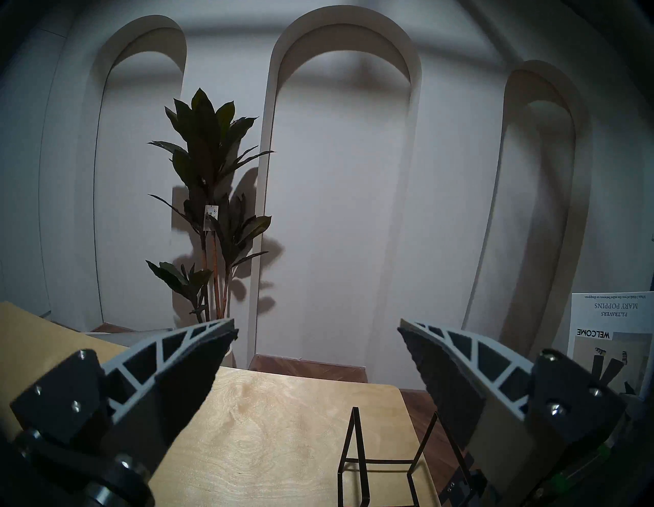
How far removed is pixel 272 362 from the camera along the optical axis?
1685 millimetres

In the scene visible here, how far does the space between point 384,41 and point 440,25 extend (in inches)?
13.32

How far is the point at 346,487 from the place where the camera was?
0.296 meters

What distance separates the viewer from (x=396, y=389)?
506mm

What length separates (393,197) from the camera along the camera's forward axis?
149.0 cm

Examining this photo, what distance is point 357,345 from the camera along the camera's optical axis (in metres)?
1.702

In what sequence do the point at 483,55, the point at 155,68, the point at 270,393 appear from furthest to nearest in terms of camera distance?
the point at 155,68 → the point at 483,55 → the point at 270,393

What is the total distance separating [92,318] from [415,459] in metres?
2.345

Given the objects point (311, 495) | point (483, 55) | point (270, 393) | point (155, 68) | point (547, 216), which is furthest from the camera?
point (547, 216)

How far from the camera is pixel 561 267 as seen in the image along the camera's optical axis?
1.485 m

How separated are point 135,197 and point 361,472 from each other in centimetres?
193.8

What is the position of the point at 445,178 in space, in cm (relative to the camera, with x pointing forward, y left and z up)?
(128.8, -66.0, 39.5)

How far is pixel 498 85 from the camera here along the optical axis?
1172mm

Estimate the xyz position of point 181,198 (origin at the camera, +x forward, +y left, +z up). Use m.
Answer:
(1.340, 0.799, 0.303)

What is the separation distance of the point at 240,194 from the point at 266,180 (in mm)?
240

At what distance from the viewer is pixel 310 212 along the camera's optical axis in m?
1.532

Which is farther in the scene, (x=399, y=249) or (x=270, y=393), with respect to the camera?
(x=399, y=249)

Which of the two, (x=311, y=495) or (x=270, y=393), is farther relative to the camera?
(x=270, y=393)

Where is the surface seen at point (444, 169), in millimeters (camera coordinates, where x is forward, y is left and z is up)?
(1279, -653, 445)

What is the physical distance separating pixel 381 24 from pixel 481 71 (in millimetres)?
616

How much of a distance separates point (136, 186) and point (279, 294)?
3.947 ft

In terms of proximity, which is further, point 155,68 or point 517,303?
point 517,303

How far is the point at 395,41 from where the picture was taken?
1267mm
